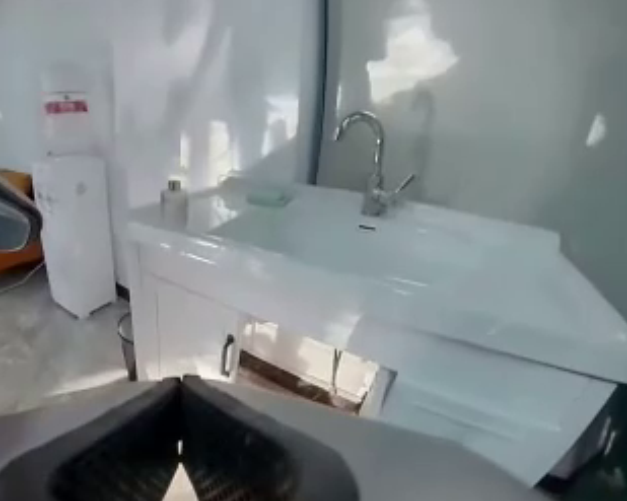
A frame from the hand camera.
**Question:** depth of the spot at pixel column 339, row 213
I need it in cm.
**Answer:** 83.2 cm

**Question:** the depth at the spot at pixel column 169, row 165? I need it in cm.
**Answer:** 105.6 cm

**Question:** Please estimate how far the spot at pixel column 307, row 309 lies from the spot at pixel column 279, row 7. I need it in cm.
**Answer:** 83.6 cm

**Question:** How far from the camera would you say the spot at pixel column 291, row 37 is? I need it in cm.
**Answer:** 78.9 cm

**Question:** Which sits further from the lens, the spot at pixel column 307, row 309 or the spot at pixel column 279, row 7?
**Answer:** the spot at pixel column 279, row 7

